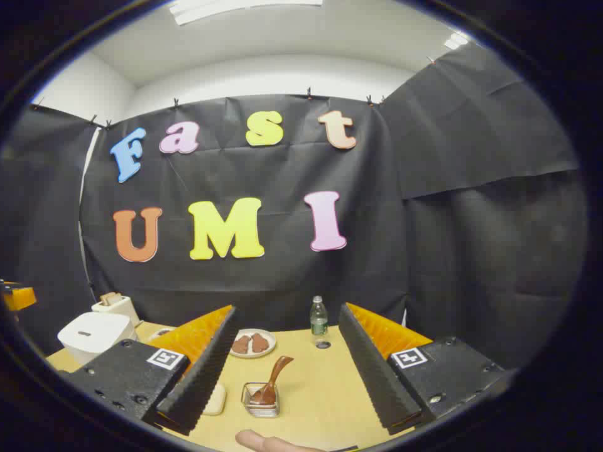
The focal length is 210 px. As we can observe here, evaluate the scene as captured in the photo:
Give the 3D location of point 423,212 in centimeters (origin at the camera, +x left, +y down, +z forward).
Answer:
(-60.4, -7.7, 85.9)

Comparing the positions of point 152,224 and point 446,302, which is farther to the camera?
point 152,224

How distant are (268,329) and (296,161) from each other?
3.206ft

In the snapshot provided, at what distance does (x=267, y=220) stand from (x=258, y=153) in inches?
15.31

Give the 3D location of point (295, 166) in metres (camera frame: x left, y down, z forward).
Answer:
(0.026, -0.341, 0.969)

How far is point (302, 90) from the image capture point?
1.03m

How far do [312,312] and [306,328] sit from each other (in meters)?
0.36

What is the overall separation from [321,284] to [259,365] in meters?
0.54

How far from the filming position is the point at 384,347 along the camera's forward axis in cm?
8.3

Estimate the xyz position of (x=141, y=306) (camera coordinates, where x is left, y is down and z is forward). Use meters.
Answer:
(0.822, 0.473, 0.710)

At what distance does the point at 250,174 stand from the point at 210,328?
925mm

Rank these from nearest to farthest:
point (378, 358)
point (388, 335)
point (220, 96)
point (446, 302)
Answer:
point (378, 358) → point (388, 335) → point (446, 302) → point (220, 96)

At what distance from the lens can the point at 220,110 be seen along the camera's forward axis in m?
0.90

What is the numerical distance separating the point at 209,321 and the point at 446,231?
0.93m

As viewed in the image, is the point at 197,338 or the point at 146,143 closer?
the point at 197,338

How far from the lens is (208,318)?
0.382 feet

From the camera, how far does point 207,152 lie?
891 mm

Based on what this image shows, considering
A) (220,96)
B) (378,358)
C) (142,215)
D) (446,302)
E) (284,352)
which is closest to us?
(378,358)

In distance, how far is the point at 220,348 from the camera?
0.302ft

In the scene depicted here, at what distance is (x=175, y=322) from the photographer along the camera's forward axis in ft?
2.50

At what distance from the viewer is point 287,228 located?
0.95 m

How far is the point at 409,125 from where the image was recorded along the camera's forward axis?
844 millimetres

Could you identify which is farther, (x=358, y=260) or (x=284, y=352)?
(x=358, y=260)
